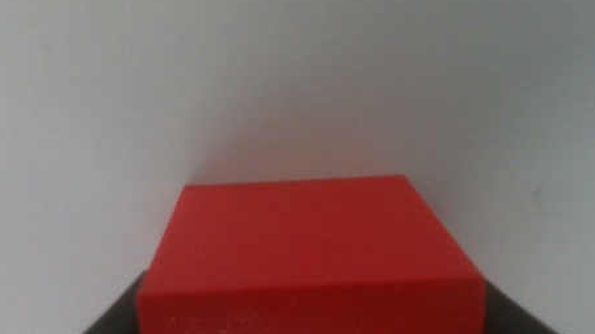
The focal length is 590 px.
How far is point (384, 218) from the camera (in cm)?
10.8
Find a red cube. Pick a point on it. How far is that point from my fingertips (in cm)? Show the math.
Where the fingertips would meet: pixel (314, 310), depth ≈ 11.9 cm
Red cube: pixel (311, 294), depth ≈ 8.3 cm
Ahead = object depth - fingertip depth = 8.3 - 11.9 = -3.6 cm
Right of the fingertips ≈ -0.2 cm
Down from the fingertips ≈ -1.1 cm
Distance = √(ahead² + right² + down²) = √((-3.6)² + (-0.2)² + (-1.1)²) = 3.8 cm
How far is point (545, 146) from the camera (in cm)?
13.3
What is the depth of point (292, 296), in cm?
8.3
